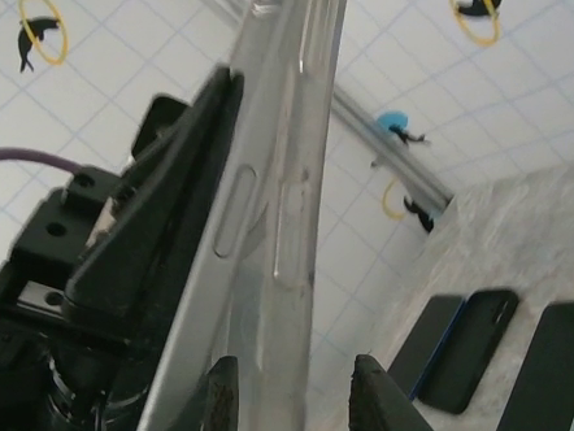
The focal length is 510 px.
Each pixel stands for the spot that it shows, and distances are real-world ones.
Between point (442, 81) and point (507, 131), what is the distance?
114 mm

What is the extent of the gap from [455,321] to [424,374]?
73mm

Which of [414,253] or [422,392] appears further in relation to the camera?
[414,253]

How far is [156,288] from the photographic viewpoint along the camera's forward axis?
16.0 centimetres

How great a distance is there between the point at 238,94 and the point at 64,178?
2.190ft

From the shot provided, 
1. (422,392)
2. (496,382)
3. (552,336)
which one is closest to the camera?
(552,336)

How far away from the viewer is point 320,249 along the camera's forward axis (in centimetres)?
84.8

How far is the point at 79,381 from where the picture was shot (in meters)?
0.192

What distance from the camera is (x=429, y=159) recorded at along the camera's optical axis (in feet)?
2.841

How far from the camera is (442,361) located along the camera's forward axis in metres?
0.568

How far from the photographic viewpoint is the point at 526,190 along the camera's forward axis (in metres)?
0.684

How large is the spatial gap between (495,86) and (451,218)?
0.240 meters

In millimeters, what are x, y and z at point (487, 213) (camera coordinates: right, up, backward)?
(287, 3, -726)

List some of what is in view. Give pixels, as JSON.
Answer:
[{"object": "clear case", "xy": [296, 107]}]

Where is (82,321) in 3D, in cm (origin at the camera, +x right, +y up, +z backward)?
(-6.5, -3.3, -16.1)

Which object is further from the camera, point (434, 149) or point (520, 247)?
point (434, 149)

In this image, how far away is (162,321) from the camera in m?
0.161

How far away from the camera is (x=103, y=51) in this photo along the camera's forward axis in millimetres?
769
